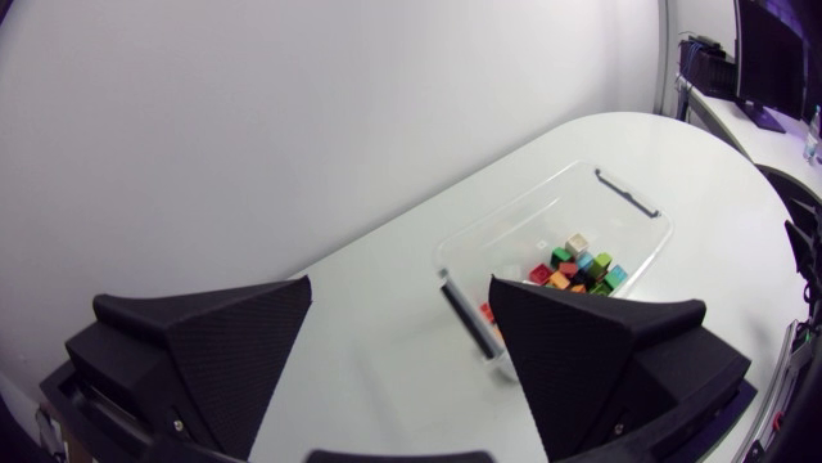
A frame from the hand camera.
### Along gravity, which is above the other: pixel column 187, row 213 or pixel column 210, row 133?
Pixel column 210, row 133 is higher.

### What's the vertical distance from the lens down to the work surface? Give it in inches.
The camera is at 17.1 inches.

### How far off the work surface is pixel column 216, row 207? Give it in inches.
It's 9.0 inches up.

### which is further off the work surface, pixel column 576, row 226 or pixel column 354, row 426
Pixel column 576, row 226 is higher.

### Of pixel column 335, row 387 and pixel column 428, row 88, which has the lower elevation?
It's pixel column 335, row 387.

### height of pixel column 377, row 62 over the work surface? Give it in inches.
Its height is 12.9 inches.

